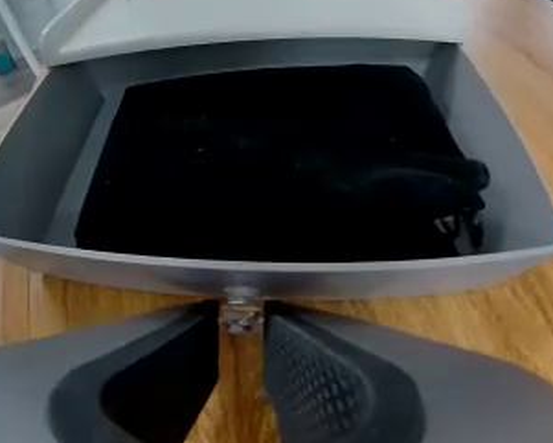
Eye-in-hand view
(1) How far away from the viewer does point (21, 188) sit (meters)?
Solution: 0.11 m
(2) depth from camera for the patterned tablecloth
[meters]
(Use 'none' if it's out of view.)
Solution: none
(3) How far is the knob at (239, 307) away from point (270, 4) (meters)? (Use 'none' if it's out of view.)
Solution: 0.15 m
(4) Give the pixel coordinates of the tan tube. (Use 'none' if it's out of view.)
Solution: none
